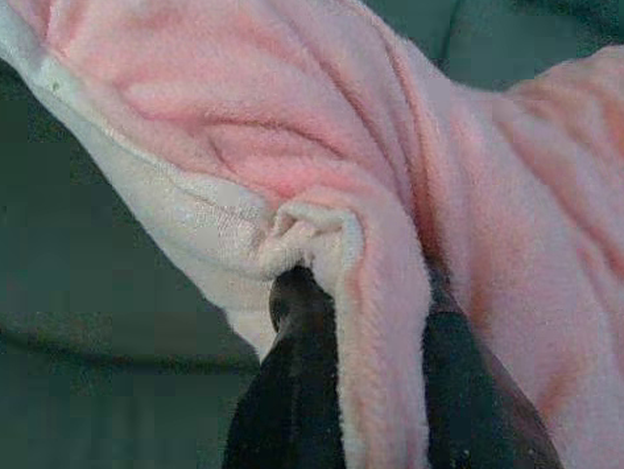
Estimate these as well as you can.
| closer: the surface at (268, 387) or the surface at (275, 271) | the surface at (268, 387) |
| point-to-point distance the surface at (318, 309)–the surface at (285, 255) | 18 millimetres |
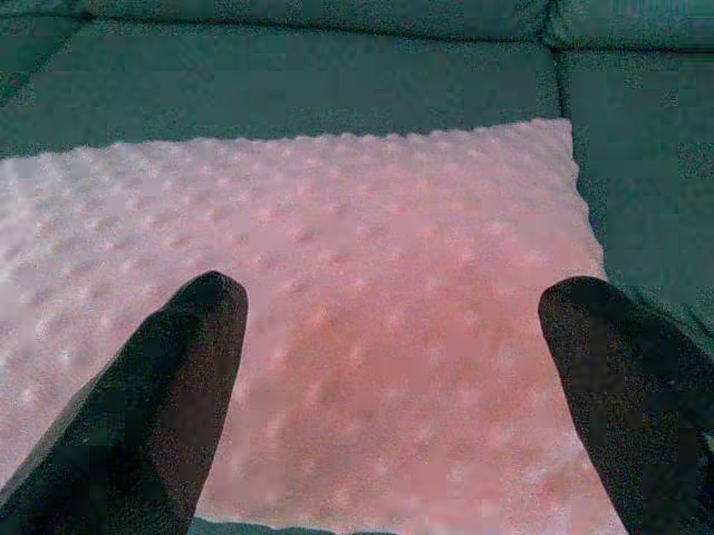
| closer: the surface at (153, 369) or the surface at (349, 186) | the surface at (153, 369) |
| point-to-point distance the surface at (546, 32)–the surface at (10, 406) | 534 millimetres |
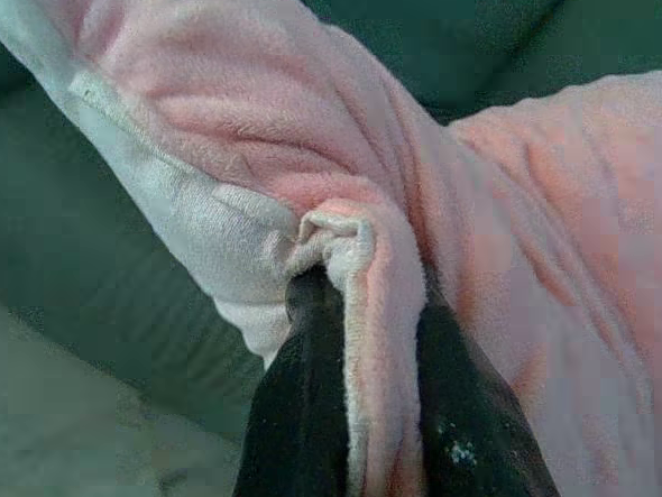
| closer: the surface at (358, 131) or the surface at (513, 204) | the surface at (358, 131) |
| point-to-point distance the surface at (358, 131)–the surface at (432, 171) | 21 millimetres |
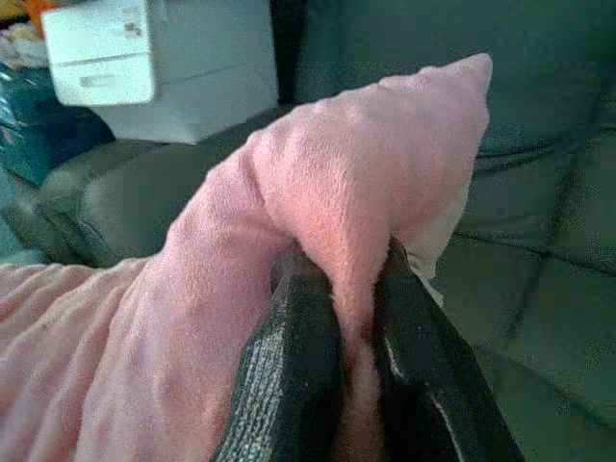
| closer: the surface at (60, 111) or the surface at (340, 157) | the surface at (340, 157) |
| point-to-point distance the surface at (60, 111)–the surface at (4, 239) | 373 millimetres |
